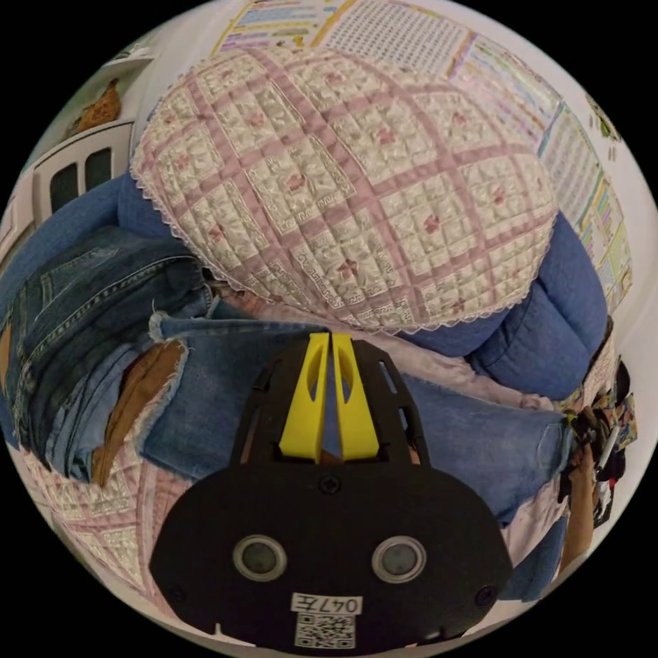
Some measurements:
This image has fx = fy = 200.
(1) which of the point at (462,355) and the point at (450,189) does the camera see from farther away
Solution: the point at (462,355)
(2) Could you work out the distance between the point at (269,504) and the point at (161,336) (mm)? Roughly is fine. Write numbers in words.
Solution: four hundred forty-nine millimetres
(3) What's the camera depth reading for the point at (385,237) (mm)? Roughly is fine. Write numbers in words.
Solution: three hundred sixty-two millimetres
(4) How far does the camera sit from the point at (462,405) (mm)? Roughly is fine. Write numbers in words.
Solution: five hundred eleven millimetres
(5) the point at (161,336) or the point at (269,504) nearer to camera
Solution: the point at (269,504)
